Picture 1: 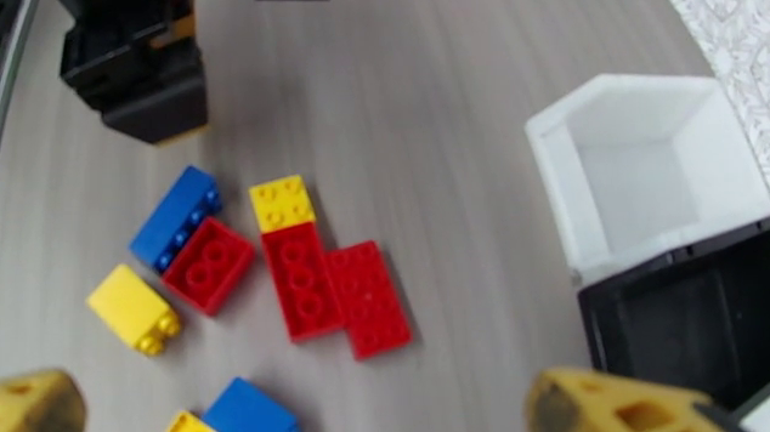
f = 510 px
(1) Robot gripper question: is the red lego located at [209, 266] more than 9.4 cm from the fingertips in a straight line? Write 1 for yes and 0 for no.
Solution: 1
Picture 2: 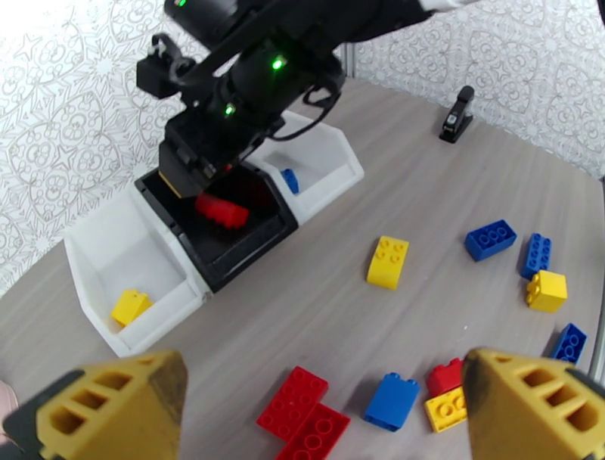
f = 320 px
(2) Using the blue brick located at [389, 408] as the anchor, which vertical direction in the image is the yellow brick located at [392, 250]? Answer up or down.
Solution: up
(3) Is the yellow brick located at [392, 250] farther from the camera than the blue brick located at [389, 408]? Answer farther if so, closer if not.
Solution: farther
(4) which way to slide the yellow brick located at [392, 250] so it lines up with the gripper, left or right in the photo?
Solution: left
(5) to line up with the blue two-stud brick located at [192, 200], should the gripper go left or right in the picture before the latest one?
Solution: left
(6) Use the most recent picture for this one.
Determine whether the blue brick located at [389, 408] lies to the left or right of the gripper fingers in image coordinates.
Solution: right
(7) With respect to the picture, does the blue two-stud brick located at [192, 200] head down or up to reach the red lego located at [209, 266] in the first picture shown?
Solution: down
